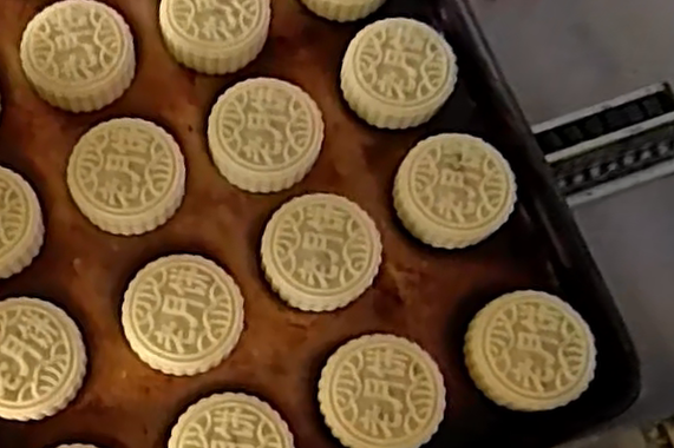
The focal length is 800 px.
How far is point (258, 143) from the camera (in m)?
0.502
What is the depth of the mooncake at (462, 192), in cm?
50.3
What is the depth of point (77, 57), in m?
0.510
